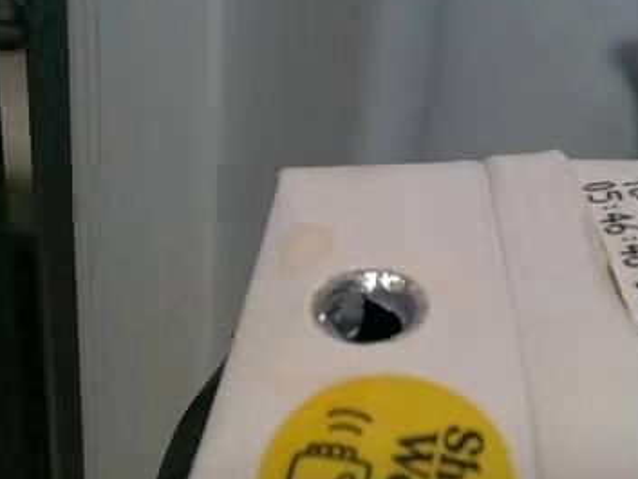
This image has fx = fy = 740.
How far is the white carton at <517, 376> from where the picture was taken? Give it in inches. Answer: Roughly 2.3 in from the viewpoint.
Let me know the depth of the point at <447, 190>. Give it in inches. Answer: Estimated at 3.0 in.
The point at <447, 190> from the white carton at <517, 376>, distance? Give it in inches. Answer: Roughly 0.9 in.
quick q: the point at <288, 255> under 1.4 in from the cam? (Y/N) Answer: N
